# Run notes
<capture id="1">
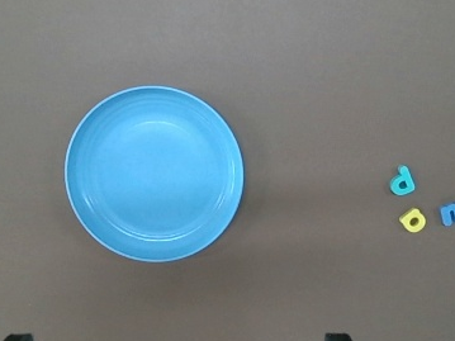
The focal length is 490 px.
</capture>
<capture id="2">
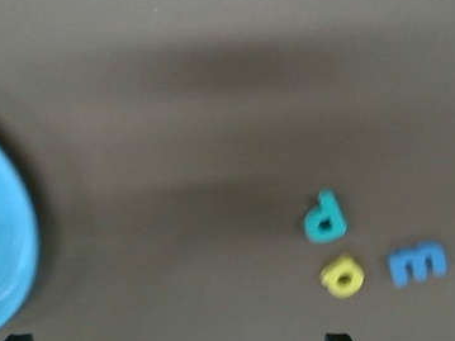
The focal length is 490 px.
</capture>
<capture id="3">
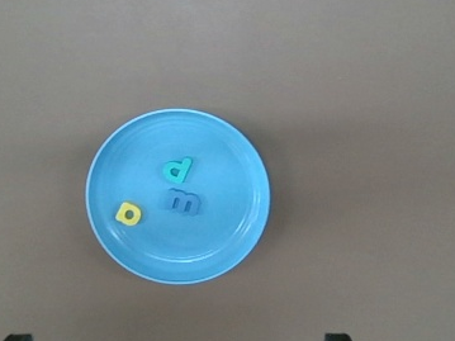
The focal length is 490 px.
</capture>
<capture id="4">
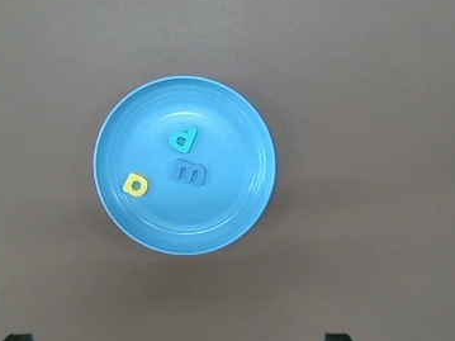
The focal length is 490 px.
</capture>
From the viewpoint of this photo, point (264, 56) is 54.2 cm away.
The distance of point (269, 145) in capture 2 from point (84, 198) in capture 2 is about 12.6 cm.
